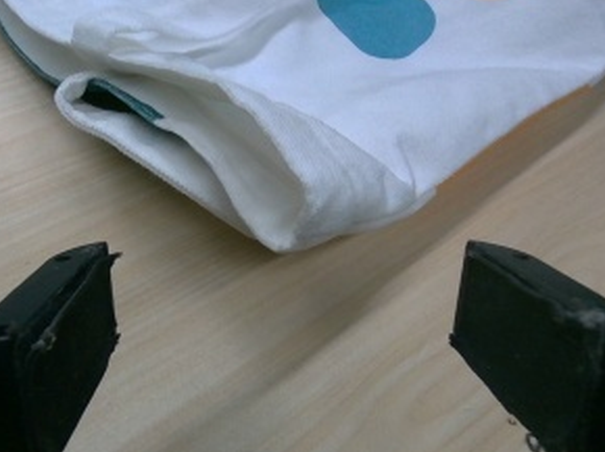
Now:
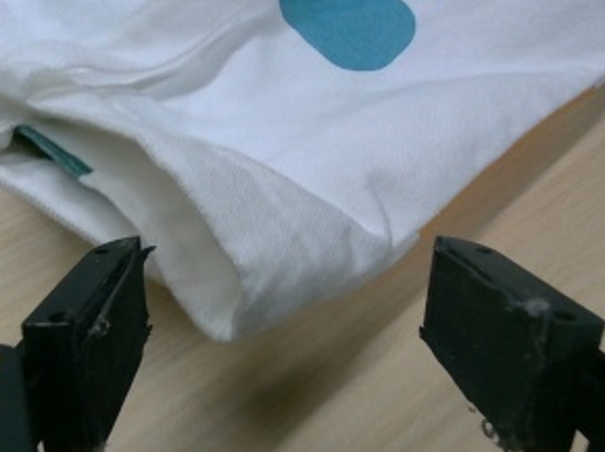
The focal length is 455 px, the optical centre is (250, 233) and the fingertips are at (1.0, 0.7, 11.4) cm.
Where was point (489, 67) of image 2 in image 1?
[498, 62]
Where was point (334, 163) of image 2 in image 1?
[368, 125]
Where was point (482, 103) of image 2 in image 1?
[492, 88]
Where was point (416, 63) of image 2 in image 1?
[434, 54]
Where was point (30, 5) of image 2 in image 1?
out of view
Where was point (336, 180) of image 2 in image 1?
[371, 138]
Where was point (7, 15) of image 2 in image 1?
out of view
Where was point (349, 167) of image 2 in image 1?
[381, 129]
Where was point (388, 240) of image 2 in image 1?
[413, 189]
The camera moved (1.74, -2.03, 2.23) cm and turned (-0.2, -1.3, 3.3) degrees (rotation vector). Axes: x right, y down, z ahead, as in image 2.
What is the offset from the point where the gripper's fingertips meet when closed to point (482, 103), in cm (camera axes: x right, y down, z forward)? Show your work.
Match in image 1: (492, 88)
Lens distortion: small
Corrected for the turn = (492, 88) rotated by (0.2, 1.3, -3.3) degrees = (497, 70)
Parallax in y = 70 - 103 = -33 px
Pixels from centre = 70 - 233 = -163 px
Depth = (focal length · move down - pixels from centre · move ahead) / parallax = (455 · (-2.03) - (-163) · 2.23) / (-33) = (-923.65 - (-363.49)) / (-33) = -560.16 / (-33) = 17.0 cm
Right of the camera = (x - centre x) · depth / focal length = (482 - 250) · 17.0 / 455 = 8.7 cm
Down from the camera = (y - centre y) · depth / focal length = (103 - 233) · 17.0 / 455 = -4.9 cm
Offset = (right, down, depth) - fingertips = (8.7, -4.9, 17.0) - (1.0, 0.7, 11.4) = (7.7, -5.6, 5.6) cm
Between the fingers? no
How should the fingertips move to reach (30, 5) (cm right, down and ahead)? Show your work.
Match in image 1: out of view, so can't triangulate
Depth ≈ 20.4 cm
Right of the camera ≈ -10.0 cm
Down from the camera ≈ -10.4 cm
Offset = (right, down, depth) - fingertips = (-10.0, -10.4, 20.4) - (1.0, 0.7, 11.4) = (-11.0, -11.1, 9.0) cm
Between the fingers? no
